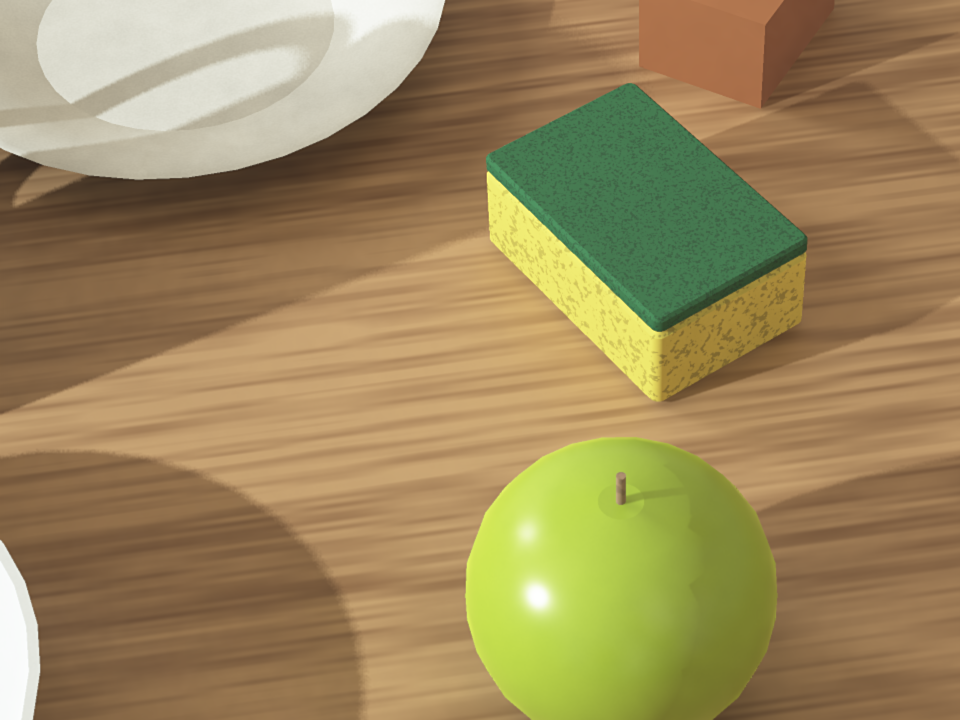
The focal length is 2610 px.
the surface at (399, 707) camera range ... 71.2 cm
the sponge located at (646, 240) depth ... 77.5 cm
range the sponge located at (646, 240) to the surface at (813, 17) ... 14.8 cm
depth to the surface at (502, 61) ... 88.7 cm
distance from camera to the surface at (569, 515) ... 66.0 cm
3D dist the surface at (502, 61) to the surface at (569, 515) ... 26.8 cm
